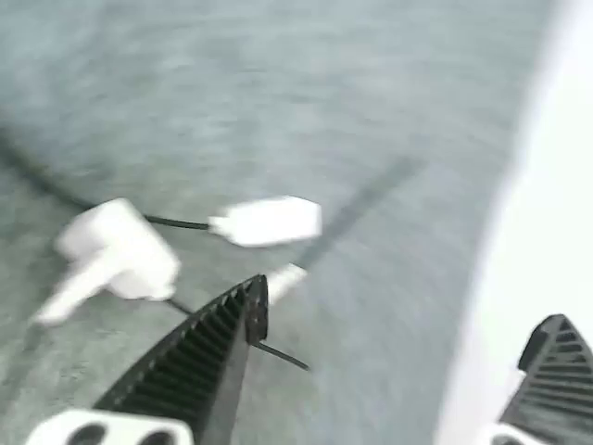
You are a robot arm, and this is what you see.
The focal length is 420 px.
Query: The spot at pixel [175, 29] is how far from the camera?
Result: 207 mm
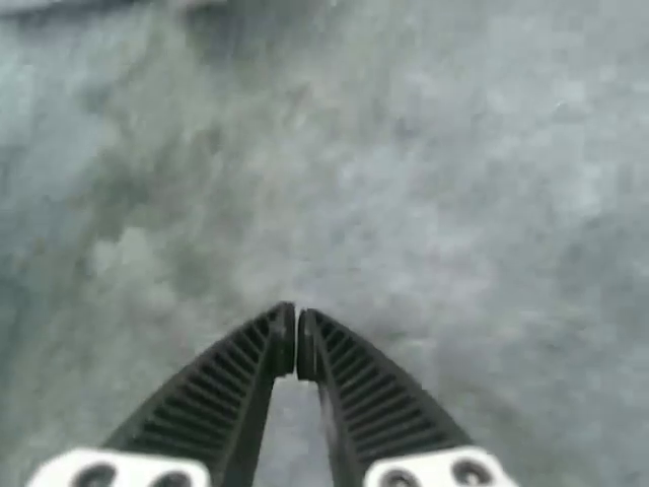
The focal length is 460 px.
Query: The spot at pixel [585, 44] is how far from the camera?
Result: 191 mm
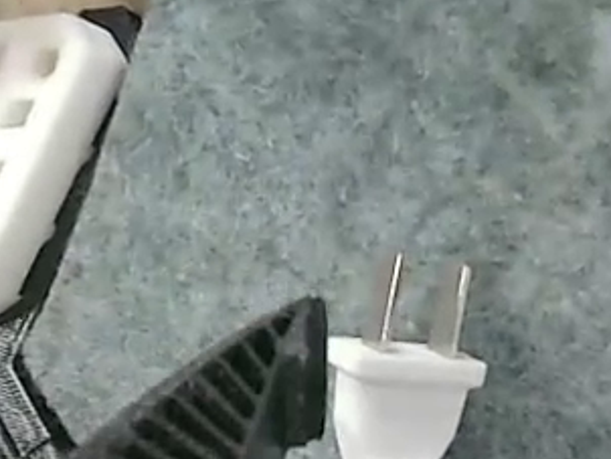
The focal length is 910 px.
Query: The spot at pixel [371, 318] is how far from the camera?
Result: 152 mm
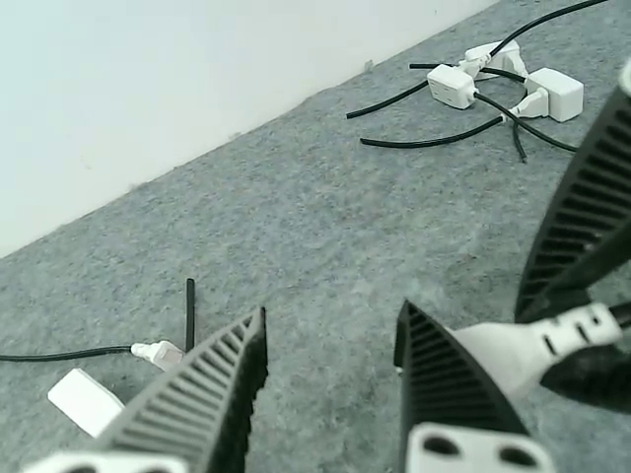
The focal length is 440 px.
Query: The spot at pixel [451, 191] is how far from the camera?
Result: 319 mm
